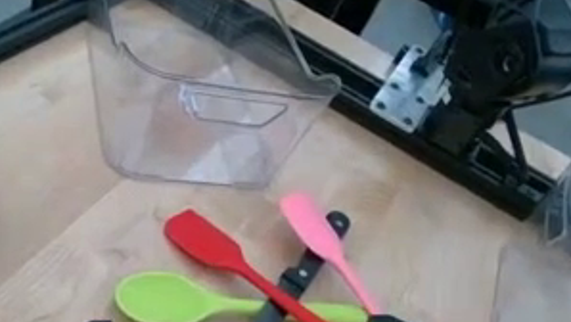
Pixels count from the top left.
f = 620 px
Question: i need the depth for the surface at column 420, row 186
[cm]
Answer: 62.8

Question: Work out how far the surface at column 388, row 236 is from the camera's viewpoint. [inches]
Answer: 21.8

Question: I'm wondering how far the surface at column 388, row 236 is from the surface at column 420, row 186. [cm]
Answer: 9.4

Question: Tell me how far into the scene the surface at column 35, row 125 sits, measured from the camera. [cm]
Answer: 48.2

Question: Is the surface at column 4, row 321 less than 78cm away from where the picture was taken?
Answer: yes

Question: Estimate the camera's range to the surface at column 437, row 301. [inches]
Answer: 20.2

